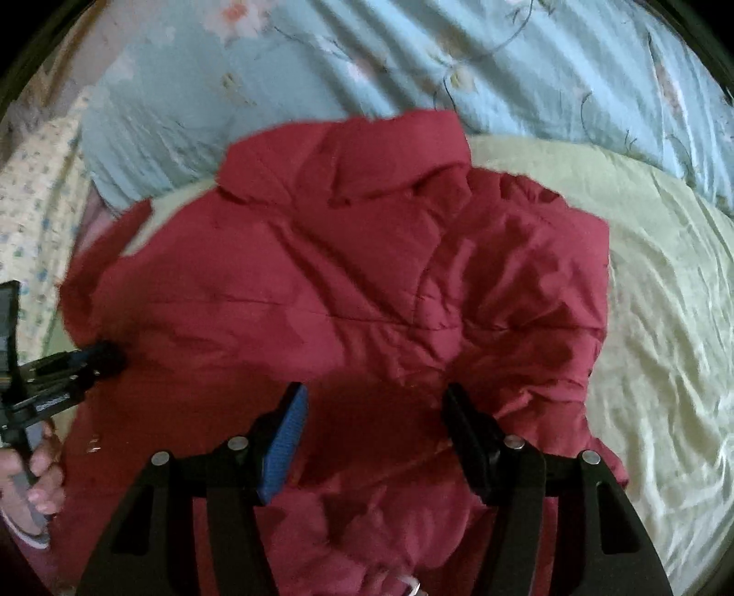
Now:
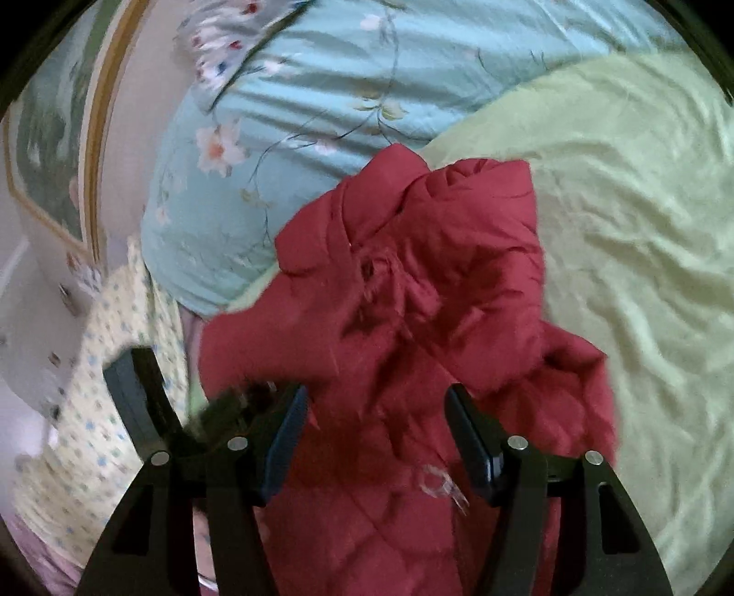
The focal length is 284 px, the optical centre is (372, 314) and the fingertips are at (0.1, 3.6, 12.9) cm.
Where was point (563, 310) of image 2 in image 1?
[588, 409]
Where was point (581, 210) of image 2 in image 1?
[630, 309]
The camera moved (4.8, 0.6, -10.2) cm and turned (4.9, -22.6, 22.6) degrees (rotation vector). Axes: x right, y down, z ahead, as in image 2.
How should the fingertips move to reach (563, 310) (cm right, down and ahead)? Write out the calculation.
In image 1: (588, 409)
Lens distortion: too large to triangulate
Depth by eye ≈ 16.3 cm
Right of the camera ≈ 13.1 cm
Down from the camera ≈ -0.3 cm
Offset = (right, down, depth) − fingertips = (13.1, -0.3, 16.3) − (0.1, 3.6, 12.9) = (13.0, -3.9, 3.4) cm
Between the fingers? no
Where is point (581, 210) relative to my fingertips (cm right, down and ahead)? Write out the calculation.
In image 1: (630, 309)
Lens distortion: too large to triangulate
Depth by eye ≈ 16.5 cm
Right of the camera ≈ 16.3 cm
Down from the camera ≈ -8.1 cm
Offset = (right, down, depth) − fingertips = (16.3, -8.1, 16.5) − (0.1, 3.6, 12.9) = (16.2, -11.7, 3.6) cm
Between the fingers? no
